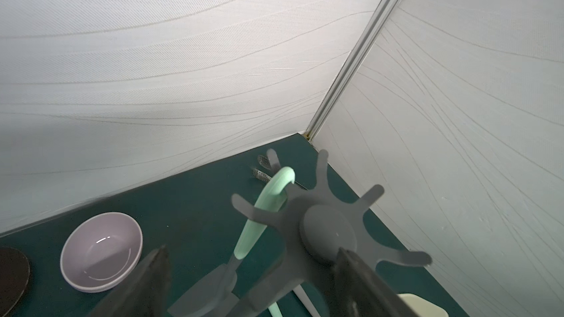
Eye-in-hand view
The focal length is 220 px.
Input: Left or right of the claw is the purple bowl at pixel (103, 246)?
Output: From what I can see, left.
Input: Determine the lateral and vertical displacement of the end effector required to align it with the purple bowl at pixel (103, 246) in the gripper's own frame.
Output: You'd move 10.4 inches to the left and 10.0 inches down.
